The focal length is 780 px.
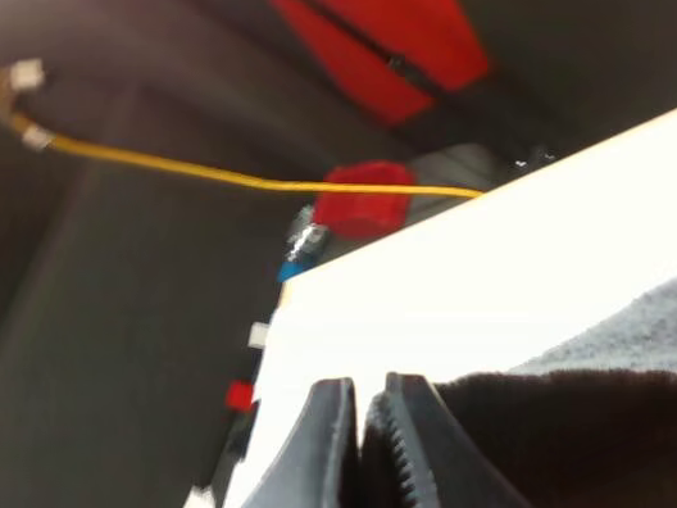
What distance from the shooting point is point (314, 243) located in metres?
1.368

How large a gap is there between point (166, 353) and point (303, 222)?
327 mm

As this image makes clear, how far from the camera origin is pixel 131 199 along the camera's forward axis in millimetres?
1239

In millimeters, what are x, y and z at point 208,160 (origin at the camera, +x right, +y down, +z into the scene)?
(-220, -157, 1318)

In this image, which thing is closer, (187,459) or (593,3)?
(593,3)

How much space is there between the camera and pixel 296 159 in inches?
52.38

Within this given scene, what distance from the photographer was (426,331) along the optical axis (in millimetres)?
668

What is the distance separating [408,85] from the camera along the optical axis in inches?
48.98

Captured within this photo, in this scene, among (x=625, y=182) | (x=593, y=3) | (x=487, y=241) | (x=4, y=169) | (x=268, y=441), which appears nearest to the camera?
(x=625, y=182)

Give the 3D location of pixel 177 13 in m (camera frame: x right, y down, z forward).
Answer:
(-0.247, -0.369, 1.201)

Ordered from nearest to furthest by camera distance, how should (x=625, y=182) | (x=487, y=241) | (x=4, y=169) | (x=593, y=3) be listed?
(x=625, y=182) → (x=487, y=241) → (x=593, y=3) → (x=4, y=169)

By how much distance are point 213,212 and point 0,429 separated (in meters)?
0.462

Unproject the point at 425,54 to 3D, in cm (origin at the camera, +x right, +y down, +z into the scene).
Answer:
(13.1, -30.2, 118.5)

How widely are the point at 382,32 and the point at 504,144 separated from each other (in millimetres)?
268

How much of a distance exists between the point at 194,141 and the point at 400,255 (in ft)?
2.150

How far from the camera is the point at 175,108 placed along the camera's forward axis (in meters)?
1.286

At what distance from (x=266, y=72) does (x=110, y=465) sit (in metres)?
0.667

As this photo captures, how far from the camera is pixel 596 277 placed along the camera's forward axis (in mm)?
539

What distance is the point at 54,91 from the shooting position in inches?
48.18

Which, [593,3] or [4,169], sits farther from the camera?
[4,169]

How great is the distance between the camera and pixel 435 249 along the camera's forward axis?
0.711m

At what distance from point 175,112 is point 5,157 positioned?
0.270 metres

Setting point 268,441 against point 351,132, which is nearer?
point 268,441
